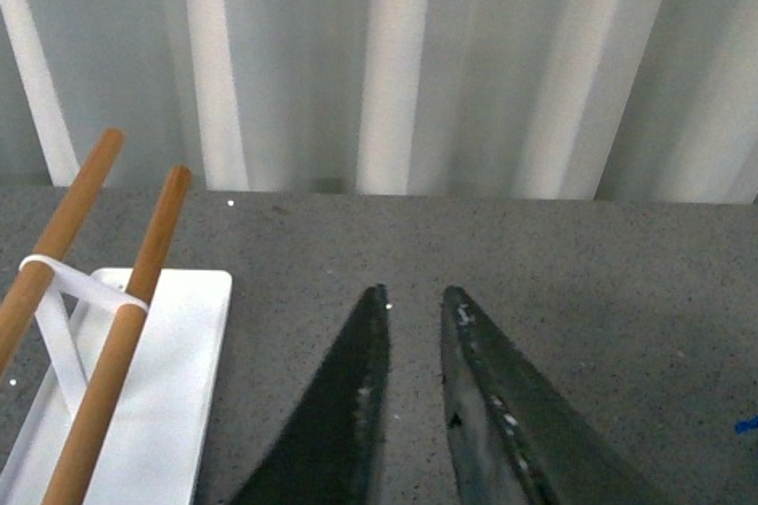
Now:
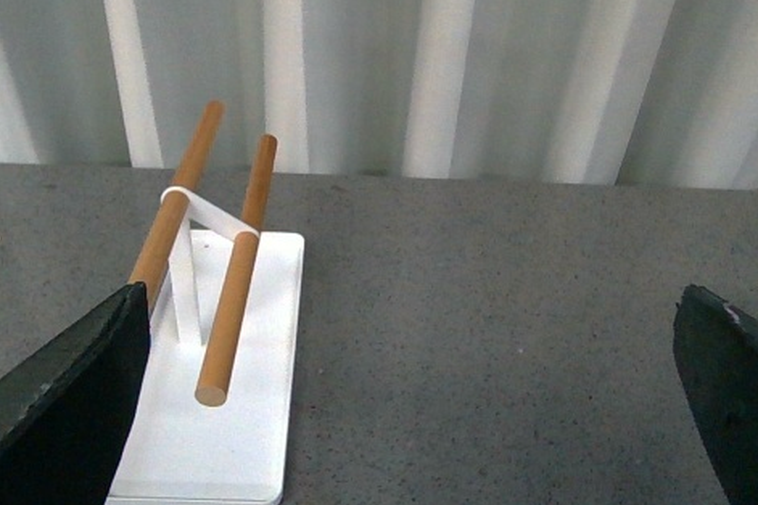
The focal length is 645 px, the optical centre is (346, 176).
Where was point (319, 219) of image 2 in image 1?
[254, 249]
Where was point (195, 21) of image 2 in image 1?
[110, 23]
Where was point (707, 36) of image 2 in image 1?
[699, 35]
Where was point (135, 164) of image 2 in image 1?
[55, 182]
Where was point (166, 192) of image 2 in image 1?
[23, 261]
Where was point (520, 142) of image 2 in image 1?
[488, 152]
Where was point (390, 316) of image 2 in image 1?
hidden
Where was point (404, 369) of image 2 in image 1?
hidden
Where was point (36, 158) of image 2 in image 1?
out of view
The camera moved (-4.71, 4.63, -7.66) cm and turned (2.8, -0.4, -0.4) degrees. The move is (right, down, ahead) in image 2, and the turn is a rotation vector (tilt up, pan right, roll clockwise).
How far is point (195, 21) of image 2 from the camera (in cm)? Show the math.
Match in image 1: (110, 23)
Lens distortion: small
With the camera's turn undone = (110, 23) rotated by (-2.8, 0.4, 0.4) degrees = (118, 55)
Disparity in x = 118 - 195 = -77 px
Pixels from centre = 118 - 346 = -228 px
Depth = (focal length * move right - pixels from centre * move ahead) / disparity = (645 * (-4.71) - (-228) * (-7.66)) / (-77) = (-3037.95 - 1746.48) / (-77) = -4784.43 / (-77) = 62.1 cm
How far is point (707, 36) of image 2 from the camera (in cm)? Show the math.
Match in image 1: (699, 35)
Lens distortion: small
With the camera's turn undone = (699, 35) rotated by (-2.8, 0.4, 0.4) degrees = (702, 70)
Disparity in y = 70 - 36 = 34 px
Pixels from centre = 70 - 176 = -106 px
Depth = (focal length * move down - pixels from centre * move ahead) / disparity = (645 * 4.63 - (-106) * (-7.66)) / 34 = (2986.35 - 811.96) / 34 = 2174.39 / 34 = 64.0 cm
